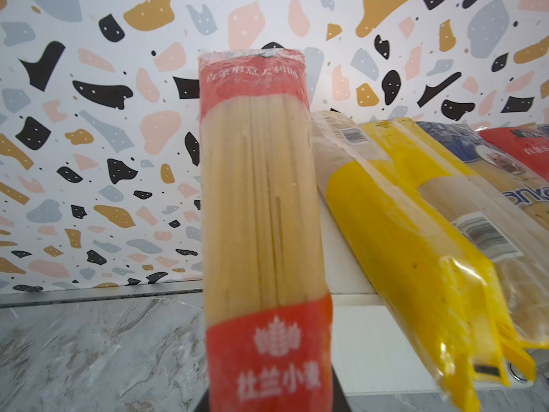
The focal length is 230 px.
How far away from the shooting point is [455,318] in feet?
0.325

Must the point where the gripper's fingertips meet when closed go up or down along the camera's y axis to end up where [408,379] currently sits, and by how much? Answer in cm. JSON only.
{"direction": "down", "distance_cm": 21.0}

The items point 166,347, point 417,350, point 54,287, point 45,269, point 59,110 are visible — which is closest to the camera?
point 417,350

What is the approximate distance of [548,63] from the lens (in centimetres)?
32.3

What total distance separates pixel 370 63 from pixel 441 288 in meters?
0.300

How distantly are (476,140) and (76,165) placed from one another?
0.533m

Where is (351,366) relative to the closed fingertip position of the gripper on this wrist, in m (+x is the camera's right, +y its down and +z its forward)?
(0.123, 0.194, 0.271)

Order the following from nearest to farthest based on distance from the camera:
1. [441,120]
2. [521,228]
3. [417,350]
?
[417,350] < [521,228] < [441,120]

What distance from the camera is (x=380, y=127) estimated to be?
0.940 ft

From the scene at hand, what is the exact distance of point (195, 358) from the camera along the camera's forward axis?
0.425m

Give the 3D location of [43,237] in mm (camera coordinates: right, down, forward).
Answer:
(-403, 52, 431)

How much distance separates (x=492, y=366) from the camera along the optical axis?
100 millimetres

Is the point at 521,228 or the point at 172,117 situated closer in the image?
the point at 521,228

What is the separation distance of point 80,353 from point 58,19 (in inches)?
18.75

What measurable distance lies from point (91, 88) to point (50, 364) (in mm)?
440

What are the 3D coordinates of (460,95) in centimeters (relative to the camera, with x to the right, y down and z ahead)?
(28.7, -15.9, 34.4)

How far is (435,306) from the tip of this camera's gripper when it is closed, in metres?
0.074

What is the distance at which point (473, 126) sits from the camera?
14.84 inches

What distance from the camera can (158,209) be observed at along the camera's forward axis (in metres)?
0.425

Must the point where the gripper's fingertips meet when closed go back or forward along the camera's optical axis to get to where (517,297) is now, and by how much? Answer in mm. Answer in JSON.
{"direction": "forward", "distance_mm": 27}

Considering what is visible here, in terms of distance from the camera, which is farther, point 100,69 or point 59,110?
point 59,110

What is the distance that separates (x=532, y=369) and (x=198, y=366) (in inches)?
17.96

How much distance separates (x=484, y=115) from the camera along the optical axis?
1.202 ft

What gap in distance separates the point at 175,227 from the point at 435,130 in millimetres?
448

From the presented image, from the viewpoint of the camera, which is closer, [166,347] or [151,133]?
[151,133]

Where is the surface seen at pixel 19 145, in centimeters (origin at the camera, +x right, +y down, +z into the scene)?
(-33.4, -7.4, 33.3)

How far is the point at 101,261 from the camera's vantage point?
48.7 centimetres
